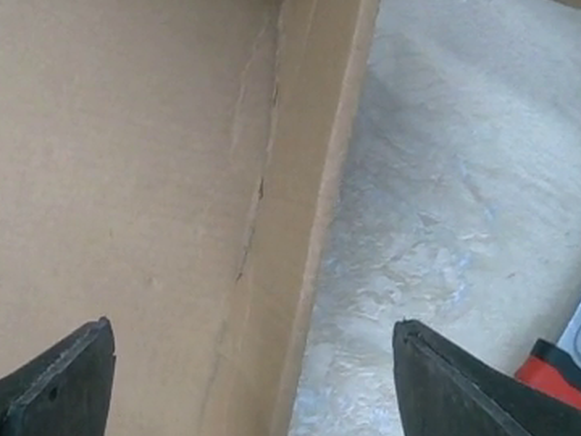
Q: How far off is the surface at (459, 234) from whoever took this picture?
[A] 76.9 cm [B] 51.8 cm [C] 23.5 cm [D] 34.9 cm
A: C
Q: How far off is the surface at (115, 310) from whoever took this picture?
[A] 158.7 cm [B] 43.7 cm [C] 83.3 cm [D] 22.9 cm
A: D
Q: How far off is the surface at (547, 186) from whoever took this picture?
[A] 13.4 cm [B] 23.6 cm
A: B
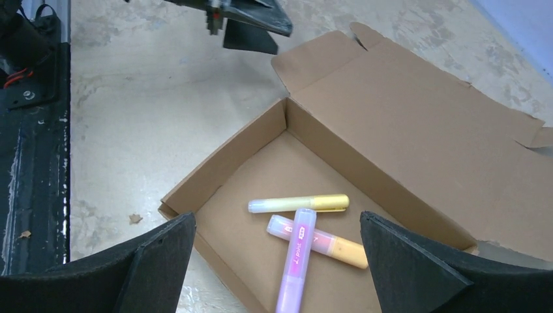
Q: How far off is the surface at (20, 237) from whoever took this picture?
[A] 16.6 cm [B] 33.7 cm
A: B
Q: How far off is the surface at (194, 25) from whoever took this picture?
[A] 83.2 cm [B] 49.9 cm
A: B
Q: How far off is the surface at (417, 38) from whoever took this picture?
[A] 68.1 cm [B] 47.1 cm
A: B
